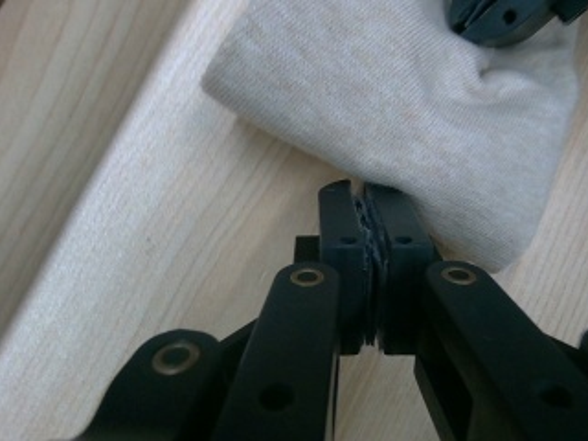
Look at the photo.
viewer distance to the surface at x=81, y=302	4 inches.
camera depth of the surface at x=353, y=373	4 inches.
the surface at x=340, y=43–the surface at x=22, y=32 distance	4 inches.
